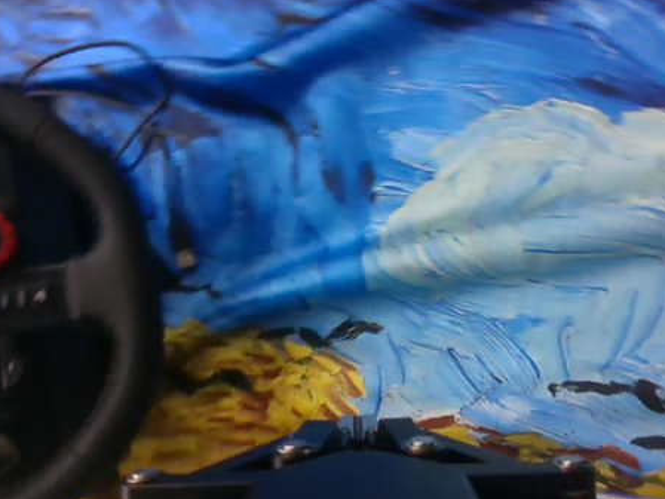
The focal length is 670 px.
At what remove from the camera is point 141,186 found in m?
0.515

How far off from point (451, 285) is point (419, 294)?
0.022m

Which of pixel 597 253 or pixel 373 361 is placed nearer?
pixel 597 253

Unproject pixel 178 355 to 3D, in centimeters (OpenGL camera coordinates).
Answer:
(-11.1, -7.7, -49.3)

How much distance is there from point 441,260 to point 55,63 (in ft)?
1.157

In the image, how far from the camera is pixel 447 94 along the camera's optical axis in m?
0.415

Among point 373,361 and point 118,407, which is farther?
point 373,361

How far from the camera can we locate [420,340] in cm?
42.0

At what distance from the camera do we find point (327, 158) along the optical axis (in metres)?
0.448

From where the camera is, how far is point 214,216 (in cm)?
48.8

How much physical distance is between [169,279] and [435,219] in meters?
0.206

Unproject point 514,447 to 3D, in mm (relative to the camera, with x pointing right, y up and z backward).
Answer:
(107, -117, -392)

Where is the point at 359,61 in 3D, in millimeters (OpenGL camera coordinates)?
(18, 122, -434)

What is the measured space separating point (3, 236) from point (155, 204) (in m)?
0.131

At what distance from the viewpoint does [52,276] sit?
1.320 feet

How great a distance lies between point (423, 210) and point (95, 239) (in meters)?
0.199

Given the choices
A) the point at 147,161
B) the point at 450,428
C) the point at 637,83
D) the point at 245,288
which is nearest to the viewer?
the point at 637,83

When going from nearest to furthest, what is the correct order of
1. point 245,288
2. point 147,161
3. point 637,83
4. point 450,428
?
point 637,83 < point 450,428 < point 245,288 < point 147,161

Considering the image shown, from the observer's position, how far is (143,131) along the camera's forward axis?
0.516m

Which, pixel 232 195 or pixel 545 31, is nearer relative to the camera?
pixel 545 31

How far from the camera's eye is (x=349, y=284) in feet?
1.403

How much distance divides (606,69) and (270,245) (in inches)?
9.49

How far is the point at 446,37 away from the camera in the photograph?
414 mm
